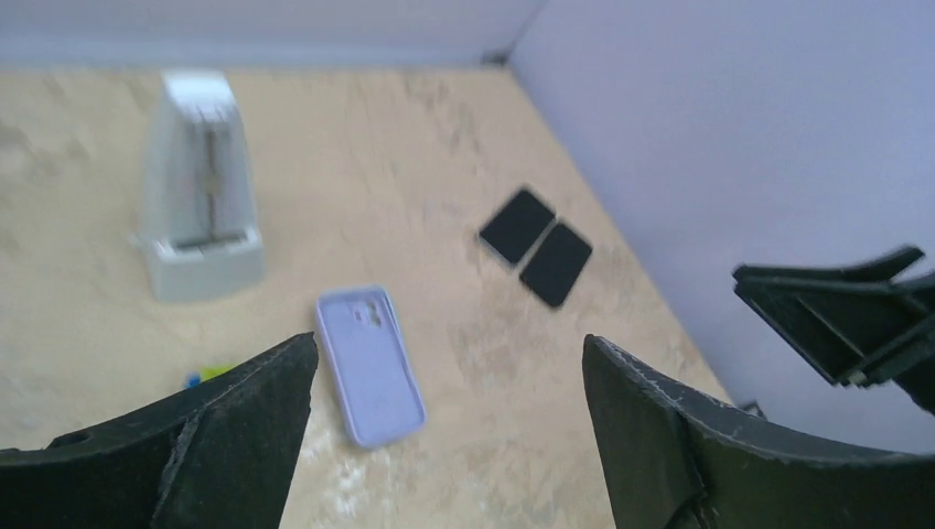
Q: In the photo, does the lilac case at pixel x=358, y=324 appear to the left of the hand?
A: yes
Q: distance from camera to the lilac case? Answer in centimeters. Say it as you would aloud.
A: forty-nine centimetres
